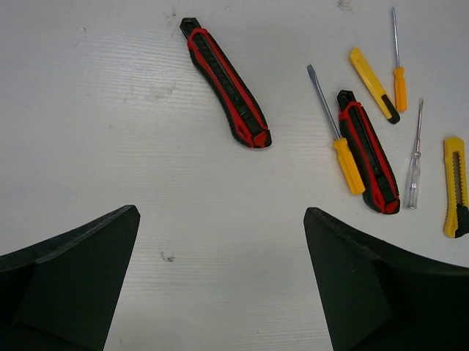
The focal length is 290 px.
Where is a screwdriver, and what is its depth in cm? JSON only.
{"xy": [344, 155], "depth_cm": 32.8}
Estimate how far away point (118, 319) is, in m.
0.334
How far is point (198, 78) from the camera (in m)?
0.315
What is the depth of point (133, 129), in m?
0.314
